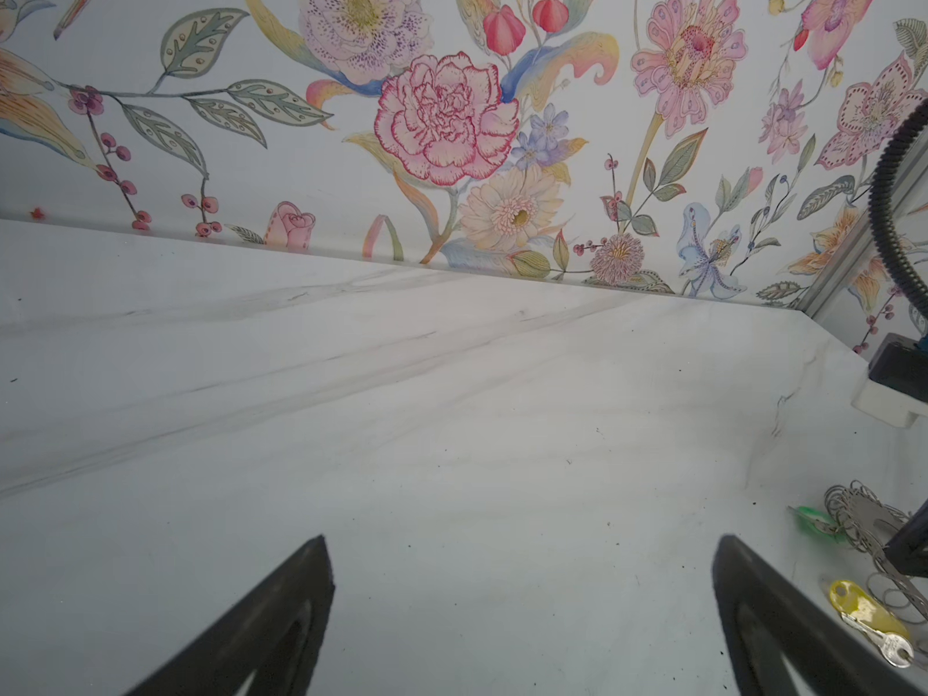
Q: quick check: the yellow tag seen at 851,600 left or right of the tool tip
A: right
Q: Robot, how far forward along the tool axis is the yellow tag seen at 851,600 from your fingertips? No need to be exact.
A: 11 centimeters
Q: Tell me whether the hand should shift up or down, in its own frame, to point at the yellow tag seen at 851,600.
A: down
